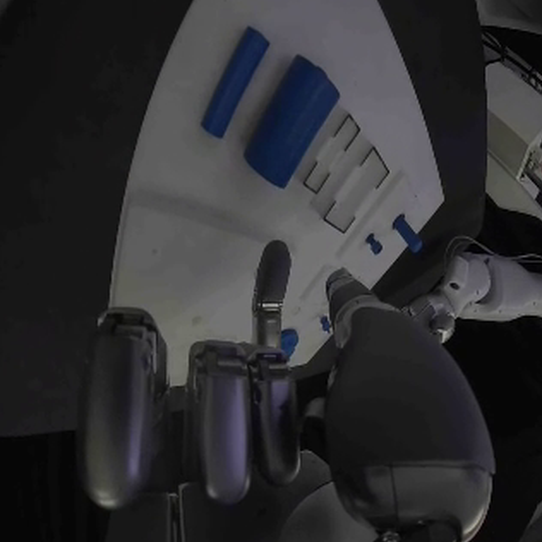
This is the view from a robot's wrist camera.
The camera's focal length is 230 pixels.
the point at [359, 249] z distance from camera: 28.2 cm
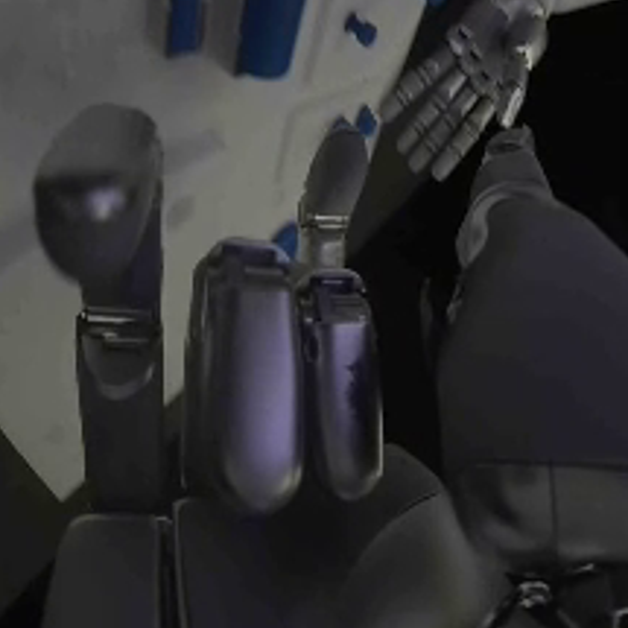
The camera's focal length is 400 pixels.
the point at [264, 54] z distance from camera: 16.1 cm
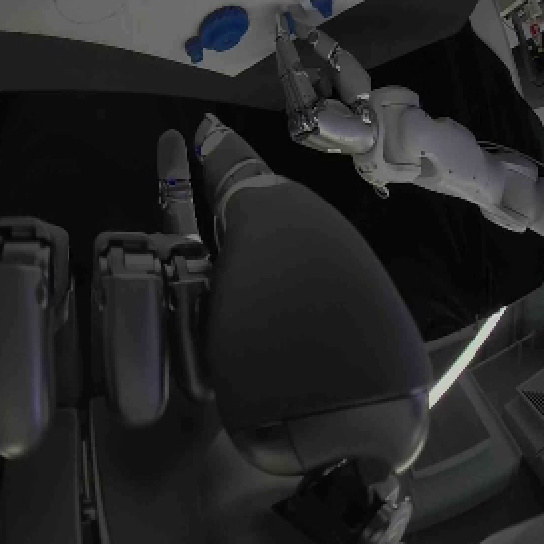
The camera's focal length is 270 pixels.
the point at [141, 56] z distance from camera: 23.9 cm
